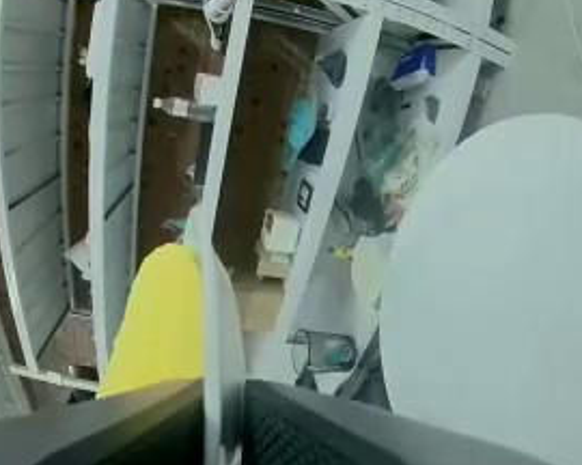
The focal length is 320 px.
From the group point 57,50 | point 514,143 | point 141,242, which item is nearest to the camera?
point 514,143

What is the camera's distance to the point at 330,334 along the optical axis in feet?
5.170

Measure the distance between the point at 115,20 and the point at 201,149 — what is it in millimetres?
512

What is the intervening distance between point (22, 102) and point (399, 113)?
164.3cm

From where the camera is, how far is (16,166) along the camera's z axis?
40.67 inches

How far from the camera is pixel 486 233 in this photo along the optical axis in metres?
0.416

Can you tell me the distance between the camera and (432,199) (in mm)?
525

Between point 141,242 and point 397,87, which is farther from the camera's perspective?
point 141,242

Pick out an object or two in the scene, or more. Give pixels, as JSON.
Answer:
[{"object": "table", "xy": [542, 304]}, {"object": "corn", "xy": [160, 321]}, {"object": "plate", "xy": [218, 326]}]

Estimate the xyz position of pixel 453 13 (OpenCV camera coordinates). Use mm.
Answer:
(587, -740, 968)

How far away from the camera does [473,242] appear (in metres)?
0.436

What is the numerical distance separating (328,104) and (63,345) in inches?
94.61

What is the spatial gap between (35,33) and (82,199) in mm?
905

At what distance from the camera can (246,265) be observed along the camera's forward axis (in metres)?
1.492

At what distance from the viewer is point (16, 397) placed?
6.548ft

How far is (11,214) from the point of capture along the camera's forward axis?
3.423 ft

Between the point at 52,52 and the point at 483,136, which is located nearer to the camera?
the point at 483,136

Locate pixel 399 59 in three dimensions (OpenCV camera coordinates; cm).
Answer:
(52.0, -78.7, 139.0)
